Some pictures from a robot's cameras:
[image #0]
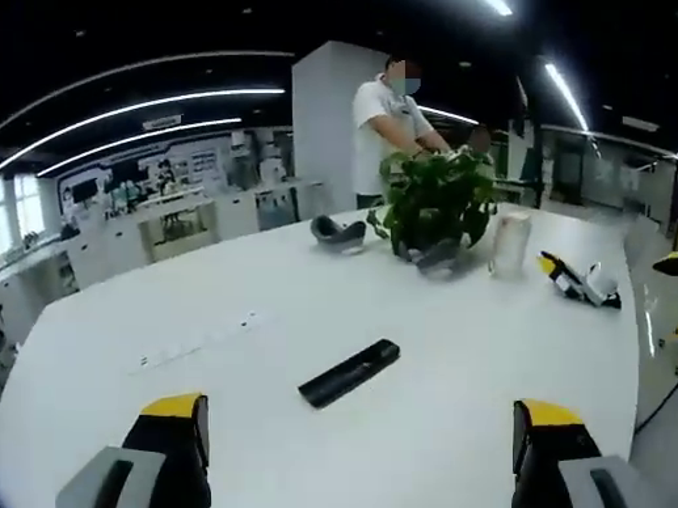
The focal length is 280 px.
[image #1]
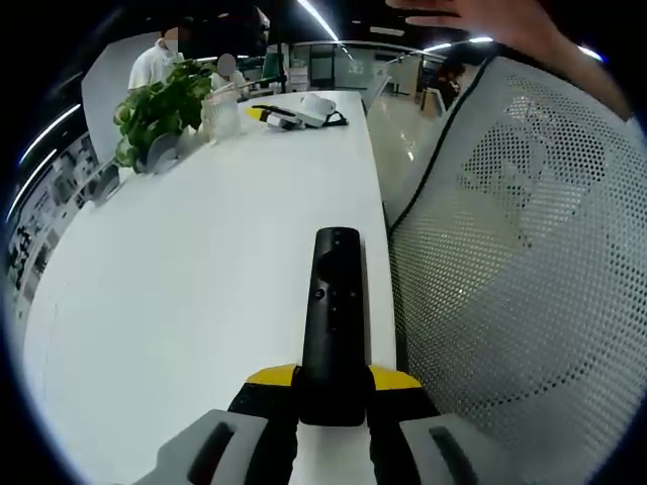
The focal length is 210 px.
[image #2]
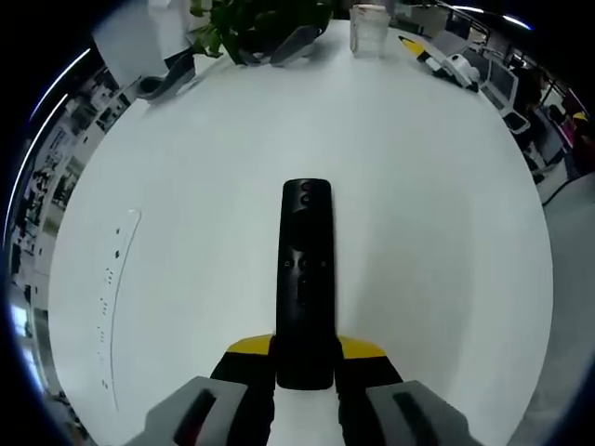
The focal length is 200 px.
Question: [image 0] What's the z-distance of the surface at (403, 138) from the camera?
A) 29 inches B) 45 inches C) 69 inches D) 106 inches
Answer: B

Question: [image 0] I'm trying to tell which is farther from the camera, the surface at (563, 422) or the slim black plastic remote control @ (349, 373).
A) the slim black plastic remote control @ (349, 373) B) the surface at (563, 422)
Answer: A

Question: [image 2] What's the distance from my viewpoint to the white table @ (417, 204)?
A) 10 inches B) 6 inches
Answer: B

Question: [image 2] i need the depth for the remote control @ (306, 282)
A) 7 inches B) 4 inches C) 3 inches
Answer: B

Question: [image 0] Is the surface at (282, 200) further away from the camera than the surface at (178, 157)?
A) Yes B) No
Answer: B

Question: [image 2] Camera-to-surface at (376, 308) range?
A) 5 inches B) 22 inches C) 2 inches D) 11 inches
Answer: A

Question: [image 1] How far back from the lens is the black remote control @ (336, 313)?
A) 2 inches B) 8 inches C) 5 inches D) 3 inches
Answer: C

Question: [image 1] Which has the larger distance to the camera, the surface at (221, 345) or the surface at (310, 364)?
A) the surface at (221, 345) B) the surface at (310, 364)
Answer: A

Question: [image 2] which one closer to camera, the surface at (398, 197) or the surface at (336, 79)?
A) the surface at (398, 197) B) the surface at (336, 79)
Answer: A

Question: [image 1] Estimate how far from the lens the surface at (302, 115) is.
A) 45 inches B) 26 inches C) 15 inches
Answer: C

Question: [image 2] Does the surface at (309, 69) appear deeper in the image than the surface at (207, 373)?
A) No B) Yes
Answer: B

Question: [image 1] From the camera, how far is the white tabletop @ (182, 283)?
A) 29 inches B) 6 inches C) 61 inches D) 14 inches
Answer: B

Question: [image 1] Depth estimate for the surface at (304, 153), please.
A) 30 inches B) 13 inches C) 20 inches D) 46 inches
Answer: B

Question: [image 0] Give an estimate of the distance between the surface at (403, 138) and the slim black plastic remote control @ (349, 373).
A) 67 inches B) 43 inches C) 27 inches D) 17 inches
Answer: B

